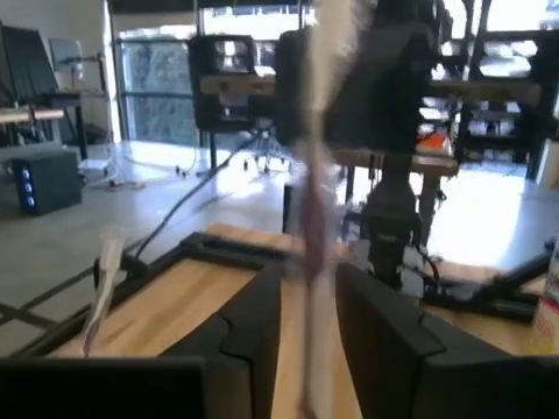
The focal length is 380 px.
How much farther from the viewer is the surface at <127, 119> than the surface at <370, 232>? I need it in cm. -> The gap is 455 cm.
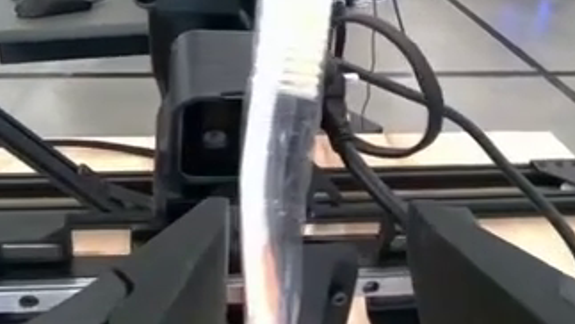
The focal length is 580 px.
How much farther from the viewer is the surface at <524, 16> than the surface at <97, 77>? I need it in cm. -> The gap is 117 cm.
